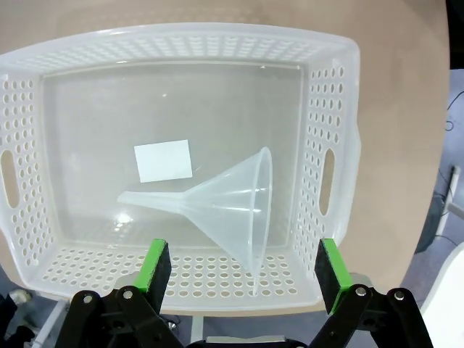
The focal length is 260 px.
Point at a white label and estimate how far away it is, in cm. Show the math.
Location: (163, 160)
Opposite edges: (137, 164), (190, 158)
Size in pixels = √((190 - 137)² + (164 - 158)²) = 53 px
Physical size ≈ 5.1 cm
Distance from the camera = focal length × physical size / size in pixels = 260 × 5.1 / 53 = 25.0 cm
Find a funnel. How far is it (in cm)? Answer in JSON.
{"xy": [233, 206], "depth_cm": 24.0}
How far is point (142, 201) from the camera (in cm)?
24.8
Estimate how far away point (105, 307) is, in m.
0.090
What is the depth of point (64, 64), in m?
0.182
